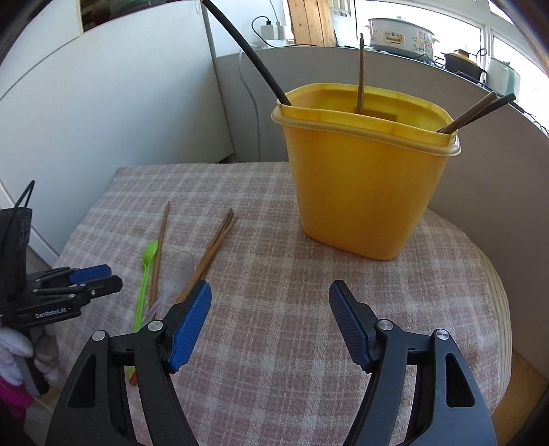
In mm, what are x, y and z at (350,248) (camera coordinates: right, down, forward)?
(80, 21, 201)

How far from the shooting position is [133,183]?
357 millimetres

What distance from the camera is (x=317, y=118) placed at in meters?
0.115

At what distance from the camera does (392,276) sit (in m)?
0.181

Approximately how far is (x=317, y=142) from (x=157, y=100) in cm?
47.2

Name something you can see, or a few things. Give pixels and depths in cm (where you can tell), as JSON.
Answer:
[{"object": "green spoon", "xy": [146, 274], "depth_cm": 21.6}, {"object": "cooker", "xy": [401, 34]}, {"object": "yellow tub", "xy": [364, 175], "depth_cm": 12.8}, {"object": "clear spoon", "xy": [177, 271]}]

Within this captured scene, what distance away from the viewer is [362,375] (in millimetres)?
127

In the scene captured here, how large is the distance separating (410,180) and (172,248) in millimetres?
252

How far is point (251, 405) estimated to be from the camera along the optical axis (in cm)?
12.3

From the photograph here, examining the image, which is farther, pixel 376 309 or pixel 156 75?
pixel 156 75

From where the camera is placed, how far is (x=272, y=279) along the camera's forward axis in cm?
20.0

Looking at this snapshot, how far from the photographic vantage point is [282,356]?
0.150 meters

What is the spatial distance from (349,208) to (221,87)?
1.728 ft

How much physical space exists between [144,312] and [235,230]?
14.3 cm

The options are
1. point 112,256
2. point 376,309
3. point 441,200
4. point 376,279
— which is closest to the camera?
point 376,309

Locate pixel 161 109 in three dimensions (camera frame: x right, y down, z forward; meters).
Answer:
(-0.267, -0.291, 0.409)

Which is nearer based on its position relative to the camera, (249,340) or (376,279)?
(249,340)

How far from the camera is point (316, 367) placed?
139 millimetres
